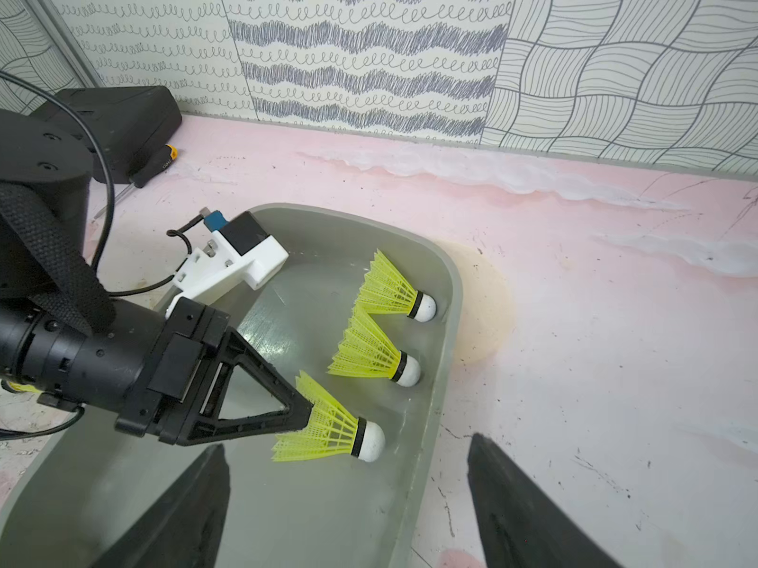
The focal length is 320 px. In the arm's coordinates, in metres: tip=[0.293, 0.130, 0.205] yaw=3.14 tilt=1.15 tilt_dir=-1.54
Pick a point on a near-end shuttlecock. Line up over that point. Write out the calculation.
Near-end shuttlecock: pixel (367, 356)
Spot straight below the gripper: (366, 518)
Gap right in the image ≈ 0.006 m
Gap up in the image ≈ 0.102 m
Image right, in the arm's axes = (cos(yaw), sin(yaw)) = (cos(3.14), sin(3.14)) = (-1.000, 0.002)
Image up, in the arm's axes = (-sin(yaw), cos(yaw)) = (-0.002, -1.000)
Move = gap right * image right + gap up * image up = 0.006 * (-1.000, 0.002) + 0.102 * (-0.002, -1.000) = (-0.006, -0.102) m
Goal = tip + move = (0.293, 0.130) + (-0.006, -0.102) = (0.287, 0.028) m
Length of the move = sqrt((-0.006)^2 + (-0.102)^2) = 0.102 m
Already lined up (within 0.02 m)? 0.102 >= 0.02, so no
